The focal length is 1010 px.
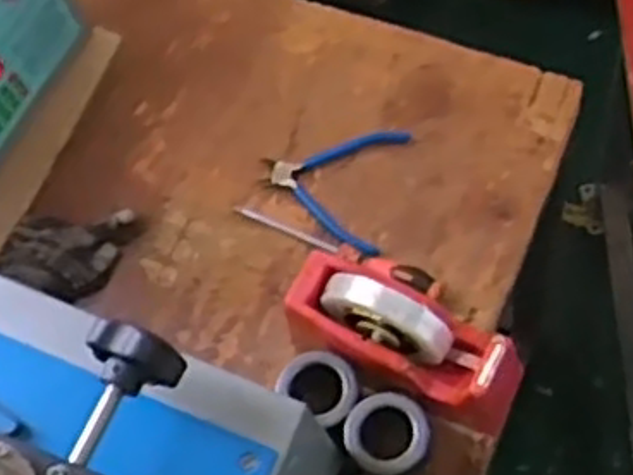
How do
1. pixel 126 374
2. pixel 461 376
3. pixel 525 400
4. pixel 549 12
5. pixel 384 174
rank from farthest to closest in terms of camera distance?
pixel 549 12 > pixel 525 400 > pixel 384 174 > pixel 461 376 > pixel 126 374

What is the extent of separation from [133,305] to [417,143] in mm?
314

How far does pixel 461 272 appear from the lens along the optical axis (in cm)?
91.8

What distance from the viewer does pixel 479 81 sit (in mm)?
1011

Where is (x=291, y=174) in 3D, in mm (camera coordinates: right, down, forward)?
(-23, -61, 1001)

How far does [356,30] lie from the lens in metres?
1.06

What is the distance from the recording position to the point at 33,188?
1043 mm

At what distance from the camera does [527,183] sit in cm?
96.7

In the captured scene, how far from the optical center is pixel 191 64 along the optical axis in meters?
1.09

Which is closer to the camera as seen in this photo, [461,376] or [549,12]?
[461,376]

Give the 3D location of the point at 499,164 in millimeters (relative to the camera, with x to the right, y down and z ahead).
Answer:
(179, -72, 978)

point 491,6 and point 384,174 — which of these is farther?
point 491,6

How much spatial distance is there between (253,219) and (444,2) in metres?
1.09

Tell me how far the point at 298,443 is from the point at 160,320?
0.918ft

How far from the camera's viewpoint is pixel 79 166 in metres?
1.05

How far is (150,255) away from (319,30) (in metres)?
0.29

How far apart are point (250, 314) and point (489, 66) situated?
13.41 inches

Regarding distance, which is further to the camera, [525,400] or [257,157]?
[525,400]

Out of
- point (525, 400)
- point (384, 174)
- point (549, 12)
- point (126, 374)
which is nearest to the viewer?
point (126, 374)

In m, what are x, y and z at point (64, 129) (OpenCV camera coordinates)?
(-0.258, -0.110, 1.082)

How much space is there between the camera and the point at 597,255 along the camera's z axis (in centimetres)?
149.8

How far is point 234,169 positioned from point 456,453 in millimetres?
359

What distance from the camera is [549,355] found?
1.57 metres
